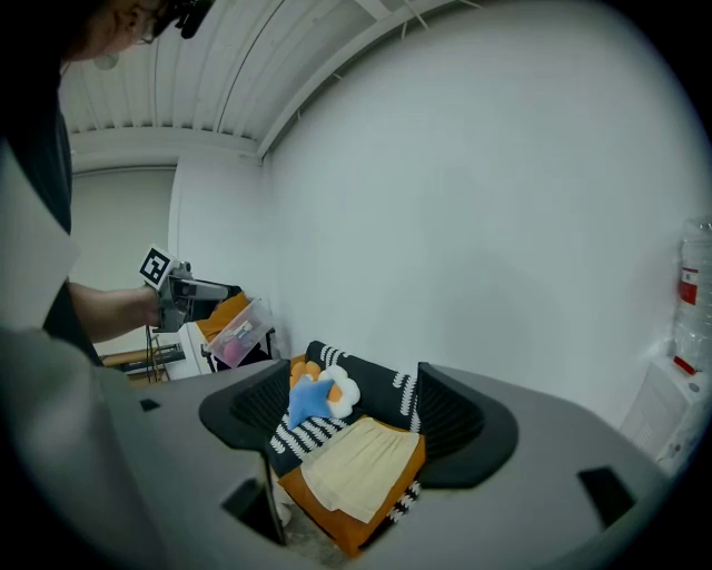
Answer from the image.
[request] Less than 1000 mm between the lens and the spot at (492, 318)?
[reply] Yes.
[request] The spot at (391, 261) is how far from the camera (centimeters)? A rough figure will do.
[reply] 79
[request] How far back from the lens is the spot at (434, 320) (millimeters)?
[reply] 670
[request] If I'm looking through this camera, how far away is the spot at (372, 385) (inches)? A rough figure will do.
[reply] 33
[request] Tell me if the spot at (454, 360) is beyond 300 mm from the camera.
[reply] Yes.
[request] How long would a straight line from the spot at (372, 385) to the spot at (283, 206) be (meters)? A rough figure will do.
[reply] 1.72
